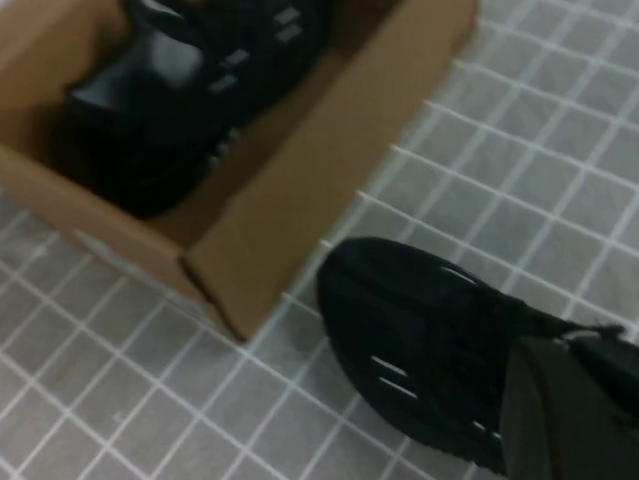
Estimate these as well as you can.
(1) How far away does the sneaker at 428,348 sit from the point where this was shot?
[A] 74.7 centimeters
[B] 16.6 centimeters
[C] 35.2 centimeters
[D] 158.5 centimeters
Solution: C
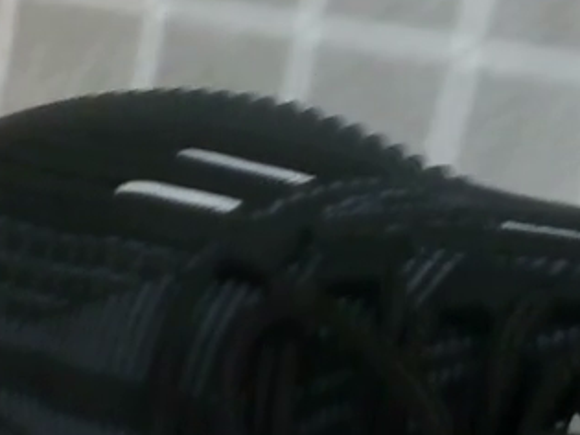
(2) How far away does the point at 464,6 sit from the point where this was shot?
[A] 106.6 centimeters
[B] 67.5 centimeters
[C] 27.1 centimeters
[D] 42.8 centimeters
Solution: C
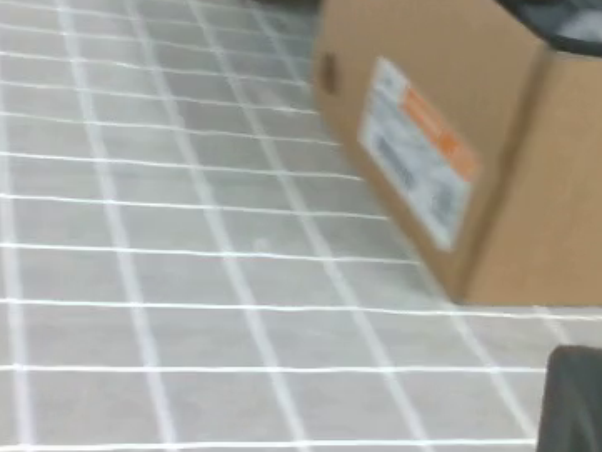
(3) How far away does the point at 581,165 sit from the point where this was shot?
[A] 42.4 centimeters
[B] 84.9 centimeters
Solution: A
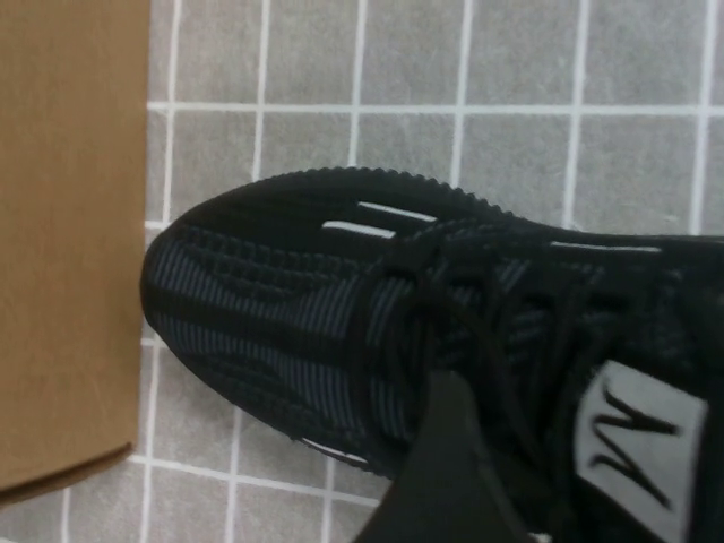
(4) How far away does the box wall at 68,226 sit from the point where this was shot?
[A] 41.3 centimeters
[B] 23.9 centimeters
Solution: B
